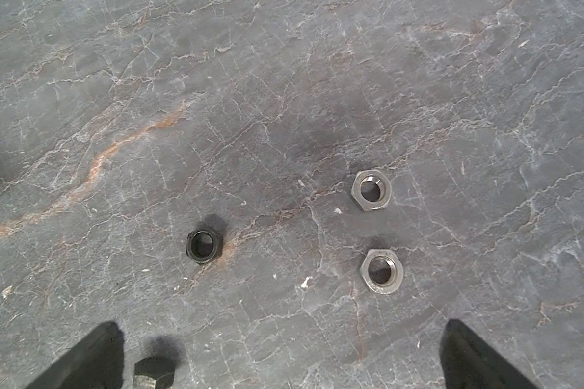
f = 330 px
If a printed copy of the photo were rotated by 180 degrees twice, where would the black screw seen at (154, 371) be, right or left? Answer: left
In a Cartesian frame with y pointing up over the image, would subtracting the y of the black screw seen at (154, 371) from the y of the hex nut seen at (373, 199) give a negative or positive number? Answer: positive
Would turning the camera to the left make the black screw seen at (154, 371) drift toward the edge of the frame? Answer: no
